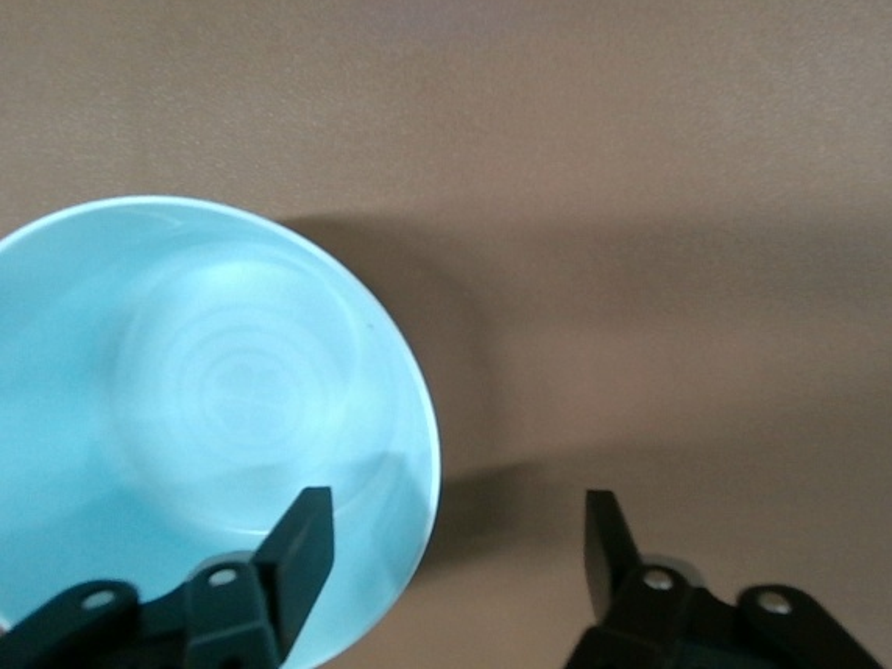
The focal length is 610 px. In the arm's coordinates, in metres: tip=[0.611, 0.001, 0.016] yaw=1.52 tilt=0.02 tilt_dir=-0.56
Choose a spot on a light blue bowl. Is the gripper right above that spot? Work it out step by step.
Light blue bowl: pixel (198, 368)
Spot straight below the gripper: (467, 487)
Offset right in the image ≈ -0.076 m
Offset up in the image ≈ 0.039 m
Image right, in the arm's axes = (cos(yaw), sin(yaw)) = (cos(1.52), sin(1.52)) = (0.051, 0.999)
Image up, in the arm's axes = (-sin(yaw), cos(yaw)) = (-0.999, 0.051)
Move = offset right × image right + offset up × image up = -0.076 × (0.051, 0.999) + 0.039 × (-0.999, 0.051) = (-0.043, -0.074) m
New position = tip + move = (0.611, 0.001) + (-0.043, -0.074) = (0.568, -0.073) m
Length of the move = √((-0.043)² + (-0.074)²) = 0.086 m
Lined up (within 0.02 m)? 0.086 ≥ 0.02, so no
